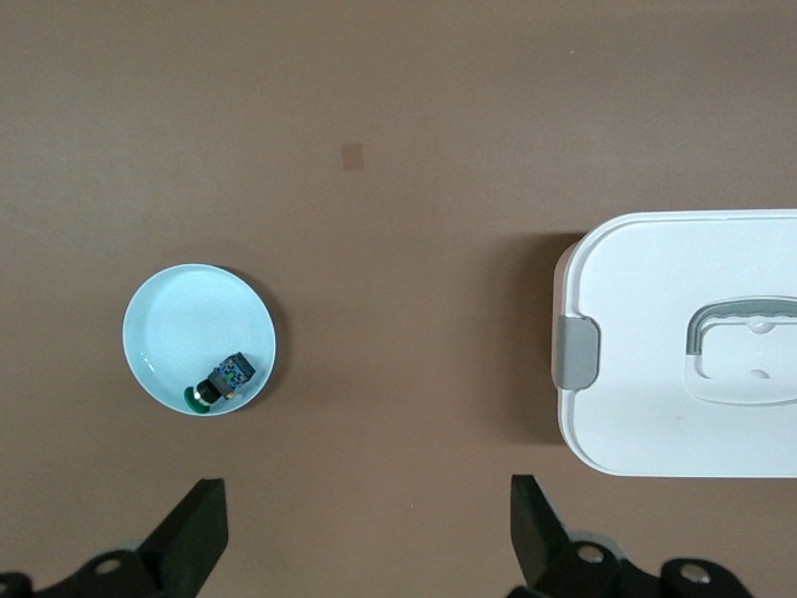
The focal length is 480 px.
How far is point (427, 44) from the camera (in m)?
0.526
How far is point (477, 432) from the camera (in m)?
0.592
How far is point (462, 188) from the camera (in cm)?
54.8
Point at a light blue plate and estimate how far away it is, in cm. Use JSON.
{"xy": [194, 314], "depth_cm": 58.1}
